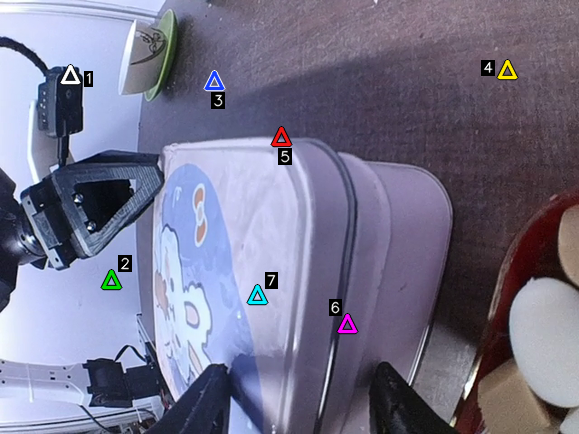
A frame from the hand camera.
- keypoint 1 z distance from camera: 17.0 cm
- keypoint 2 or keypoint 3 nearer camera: keypoint 3
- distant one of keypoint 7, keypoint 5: keypoint 5
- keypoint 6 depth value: 7.4 cm
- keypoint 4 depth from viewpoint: 8.0 cm
